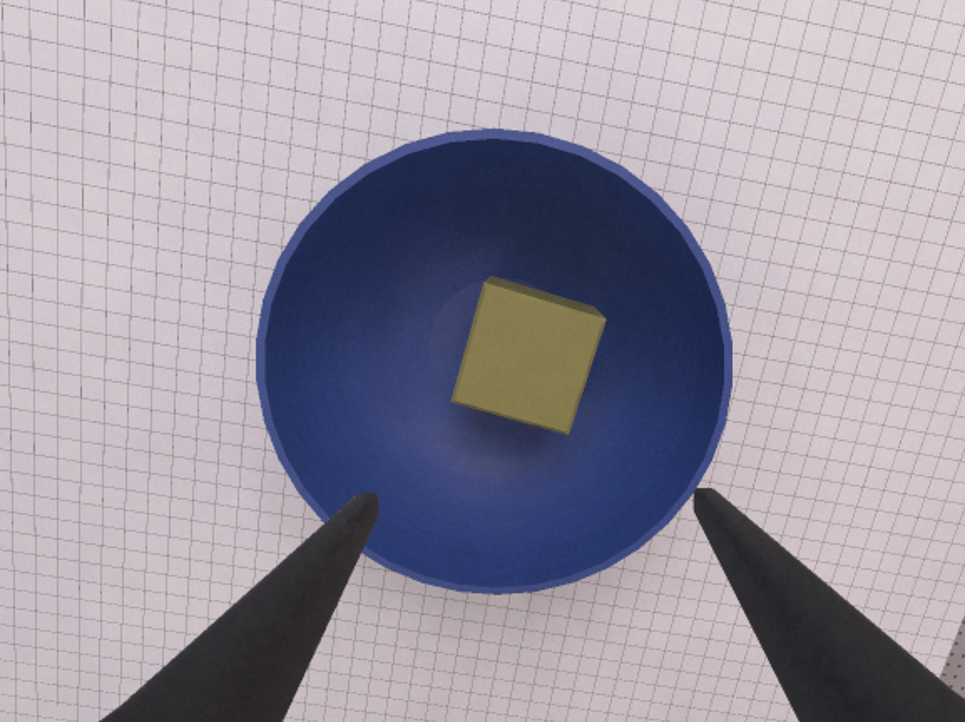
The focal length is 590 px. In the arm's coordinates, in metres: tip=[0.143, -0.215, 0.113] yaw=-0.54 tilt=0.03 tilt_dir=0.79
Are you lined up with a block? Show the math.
Block: pixel (527, 355)
Where the gripper would land: (532, 397)
Offset right in the image ~ -0.001 m
Offset up in the image ~ 0.016 m
Image right, in the arm's axes = (cos(yaw), sin(yaw)) = (cos(-0.54), sin(-0.54)) = (0.858, -0.514)
Image up, in the arm's axes = (-sin(yaw), cos(yaw)) = (0.514, 0.858)
Move = offset right * image right + offset up * image up = -0.001 * (0.858, -0.514) + 0.016 * (0.514, 0.858) = (0.007, 0.014) m
Target = tip + move = (0.143, -0.215) + (0.007, 0.014) = (0.150, -0.201) m
Length of the move = sqrt(0.007**2 + 0.014**2) = 0.016 m
Lined up (within 0.02 m)? 0.016 < 0.02, so yes
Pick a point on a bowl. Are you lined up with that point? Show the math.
Bowl: pixel (405, 331)
Where the gripper would land: (532, 397)
Offset right in the image ~ -0.054 m
Offset up in the image ~ 0.018 m
Image right, in the arm's axes = (cos(yaw), sin(yaw)) = (cos(-0.54), sin(-0.54)) = (0.858, -0.514)
Image up, in the arm's axes = (-sin(yaw), cos(yaw)) = (0.514, 0.858)
Move = offset right * image right + offset up * image up = -0.054 * (0.858, -0.514) + 0.018 * (0.514, 0.858) = (-0.037, 0.043) m
Target = tip + move = (0.143, -0.215) + (-0.037, 0.043) = (0.106, -0.172) m
Length of the move = sqrt((-0.037)**2 + 0.043**2) = 0.057 m
Lined up (within 0.02 m)? 0.057 >= 0.02, so no
